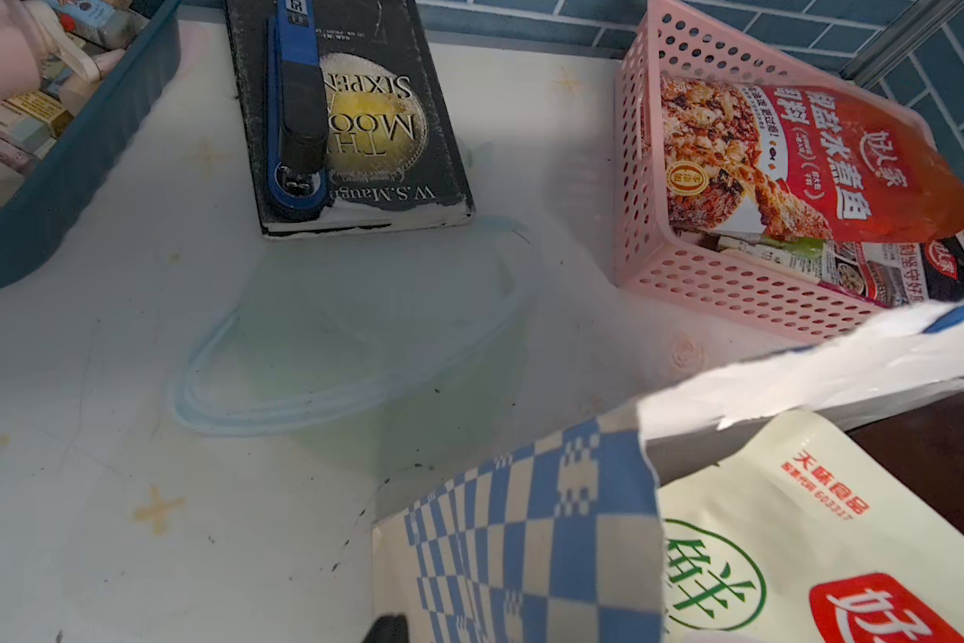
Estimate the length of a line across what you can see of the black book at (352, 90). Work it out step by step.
Real size ≈ 14.6 cm
Opposite edges: (242, 108), (436, 77)
Size in the image = √((436 − 242)² + (108 − 77)²) = 196 px
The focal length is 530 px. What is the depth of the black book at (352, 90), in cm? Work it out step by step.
Depth = focal length × real size / size in the image = 530 × 14.6 / 196 = 39.5 cm
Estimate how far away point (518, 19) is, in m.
0.511
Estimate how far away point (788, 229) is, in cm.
43.1
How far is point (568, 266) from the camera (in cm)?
43.2
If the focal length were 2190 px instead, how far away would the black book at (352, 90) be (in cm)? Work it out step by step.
Depth = focal length × real size / size in the image = 2190 × 14.6 / 196 = 163.1 cm
